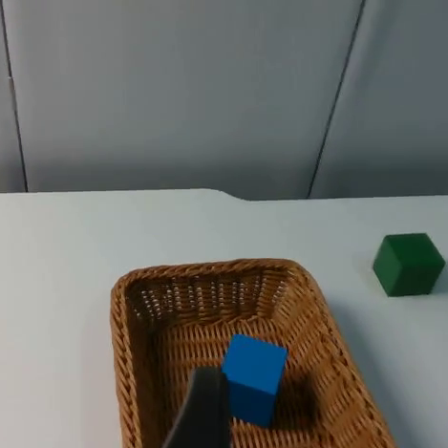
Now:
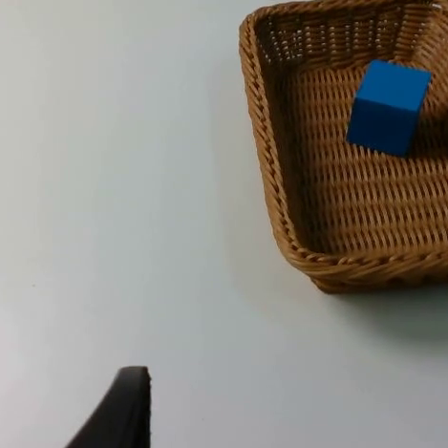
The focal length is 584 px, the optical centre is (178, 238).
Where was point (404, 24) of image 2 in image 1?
[263, 286]
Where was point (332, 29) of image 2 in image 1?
[200, 289]
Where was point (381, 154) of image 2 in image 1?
[247, 424]
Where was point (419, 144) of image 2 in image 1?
[282, 412]
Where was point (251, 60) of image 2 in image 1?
[121, 330]
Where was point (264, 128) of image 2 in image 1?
[130, 413]
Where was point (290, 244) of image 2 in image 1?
out of view
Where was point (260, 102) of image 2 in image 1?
[127, 380]
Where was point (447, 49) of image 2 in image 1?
[302, 315]
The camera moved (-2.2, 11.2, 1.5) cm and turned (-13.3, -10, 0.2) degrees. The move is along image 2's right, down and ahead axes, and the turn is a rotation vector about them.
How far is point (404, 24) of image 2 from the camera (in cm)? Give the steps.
Same point in image 1: (263, 286)
Lens distortion: small
With the camera's turn undone = (263, 286) rotated by (13.3, 10, -0.2) degrees = (372, 148)
Parallax in y = 148 - 24 = 124 px
Pixels from centre = 148 - 238 = -90 px
Depth = (focal length × move down - pixels from centre × move ahead) / parallax = (584 × 11.2 - (-90) × 1.5) / 124 = (6540.8 - (-135)) / 124 = 6675.8 / 124 = 53.8 cm
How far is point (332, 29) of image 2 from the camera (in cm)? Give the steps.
Same point in image 1: (200, 289)
Lens distortion: small
With the camera's turn undone = (200, 289) rotated by (13.3, 10, -0.2) degrees = (305, 152)
Parallax in y = 152 - 29 = 123 px
Pixels from centre = 152 - 238 = -86 px
Depth = (focal length × move down - pixels from centre × move ahead) / parallax = (584 × 11.2 - (-86) × 1.5) / 123 = (6540.8 - (-129)) / 123 = 6669.8 / 123 = 54.2 cm
